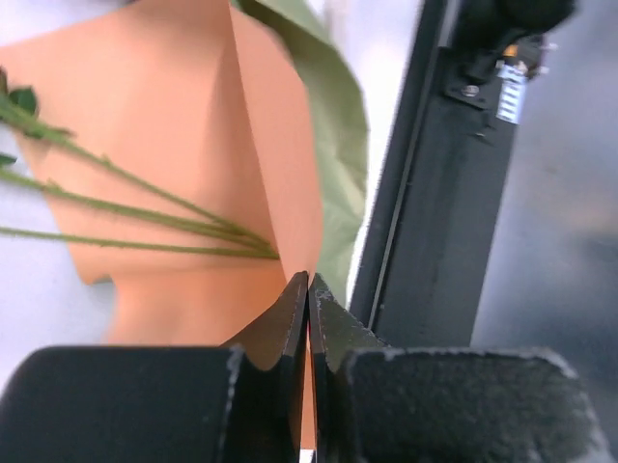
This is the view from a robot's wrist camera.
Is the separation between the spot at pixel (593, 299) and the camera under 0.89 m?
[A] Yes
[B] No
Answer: A
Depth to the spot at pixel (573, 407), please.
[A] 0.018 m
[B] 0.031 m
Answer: B
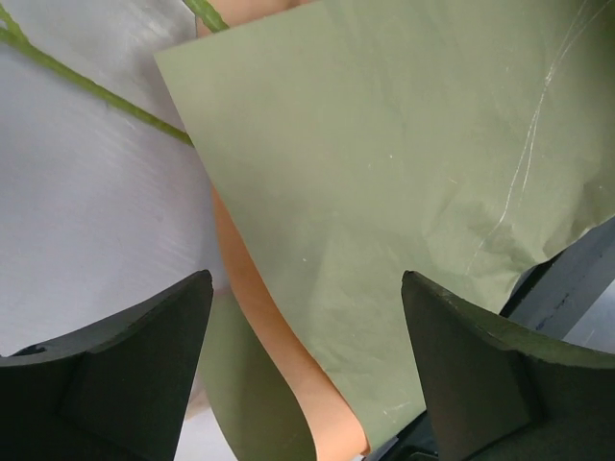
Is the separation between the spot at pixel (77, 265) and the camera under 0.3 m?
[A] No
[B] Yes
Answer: B
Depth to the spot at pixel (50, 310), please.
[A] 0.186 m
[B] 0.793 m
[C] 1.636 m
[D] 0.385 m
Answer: A
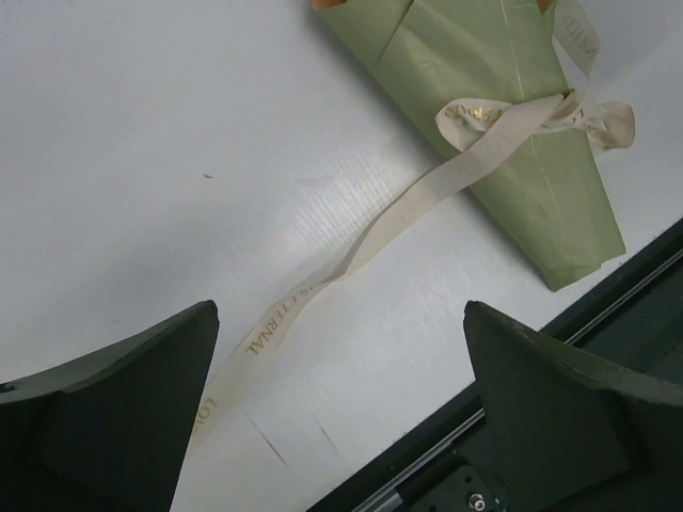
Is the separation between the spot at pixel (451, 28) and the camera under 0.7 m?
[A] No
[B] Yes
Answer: B
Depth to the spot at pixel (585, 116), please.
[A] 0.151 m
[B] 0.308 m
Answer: B
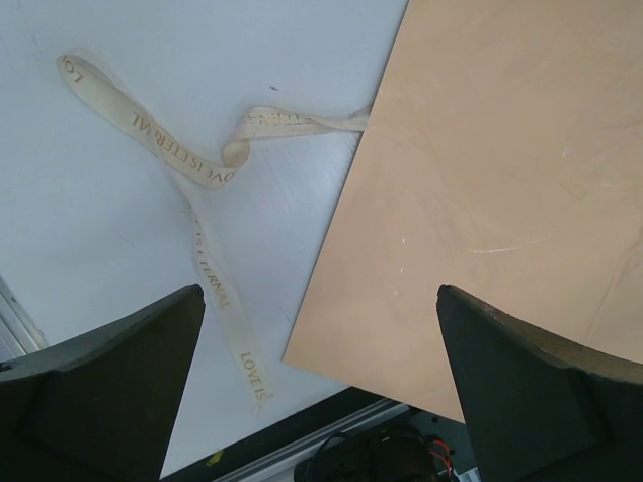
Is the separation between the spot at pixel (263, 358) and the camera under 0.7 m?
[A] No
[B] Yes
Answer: B
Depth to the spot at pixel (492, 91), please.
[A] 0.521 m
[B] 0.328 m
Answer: B
